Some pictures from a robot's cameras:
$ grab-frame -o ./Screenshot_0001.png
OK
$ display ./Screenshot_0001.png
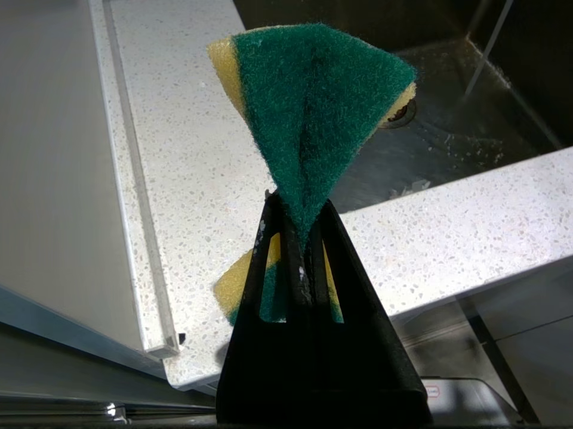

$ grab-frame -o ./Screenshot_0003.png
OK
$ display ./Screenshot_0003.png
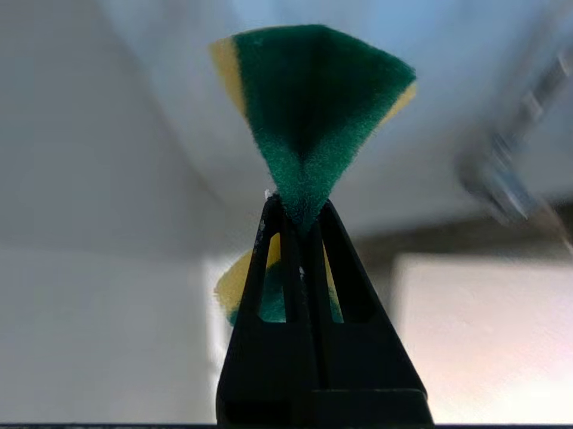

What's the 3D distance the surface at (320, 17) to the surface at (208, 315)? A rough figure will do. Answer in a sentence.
The vector from the surface at (320, 17) to the surface at (208, 315) has a length of 43 centimetres.

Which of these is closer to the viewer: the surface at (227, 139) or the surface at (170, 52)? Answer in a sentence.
From the camera's viewpoint, the closer of the surface at (227, 139) and the surface at (170, 52) is the surface at (170, 52).

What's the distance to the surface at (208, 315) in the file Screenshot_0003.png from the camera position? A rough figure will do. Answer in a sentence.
The distance from the camera to the surface at (208, 315) in the file Screenshot_0003.png comes out to 59 centimetres.

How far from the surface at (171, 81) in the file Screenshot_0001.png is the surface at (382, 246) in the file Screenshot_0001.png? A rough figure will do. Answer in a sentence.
The segment joining the surface at (382, 246) in the file Screenshot_0001.png and the surface at (171, 81) in the file Screenshot_0001.png has a length of 30 centimetres.

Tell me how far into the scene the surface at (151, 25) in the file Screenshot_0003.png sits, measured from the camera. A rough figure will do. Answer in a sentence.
Seen from the camera, the surface at (151, 25) in the file Screenshot_0003.png lies at a depth of 40 centimetres.

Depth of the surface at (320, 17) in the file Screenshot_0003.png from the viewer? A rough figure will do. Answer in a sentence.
The distance between the lens and the surface at (320, 17) in the file Screenshot_0003.png is 42 centimetres.

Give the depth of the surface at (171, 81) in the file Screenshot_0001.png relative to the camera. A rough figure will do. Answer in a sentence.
The surface at (171, 81) in the file Screenshot_0001.png sits 45 centimetres from the camera.

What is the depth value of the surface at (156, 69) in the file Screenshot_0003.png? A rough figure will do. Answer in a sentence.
The camera is separated from the surface at (156, 69) in the file Screenshot_0003.png by 45 centimetres.

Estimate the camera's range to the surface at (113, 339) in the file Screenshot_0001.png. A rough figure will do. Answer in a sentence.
The surface at (113, 339) in the file Screenshot_0001.png has a depth from the camera of 23 centimetres.

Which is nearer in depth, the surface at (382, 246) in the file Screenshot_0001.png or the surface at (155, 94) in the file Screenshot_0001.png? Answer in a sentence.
Of the surface at (382, 246) in the file Screenshot_0001.png and the surface at (155, 94) in the file Screenshot_0001.png, nearest the camera position is the surface at (382, 246) in the file Screenshot_0001.png.

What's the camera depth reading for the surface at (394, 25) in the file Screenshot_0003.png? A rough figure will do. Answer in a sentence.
Relative to the camera, the surface at (394, 25) in the file Screenshot_0003.png sits at a depth of 44 centimetres.

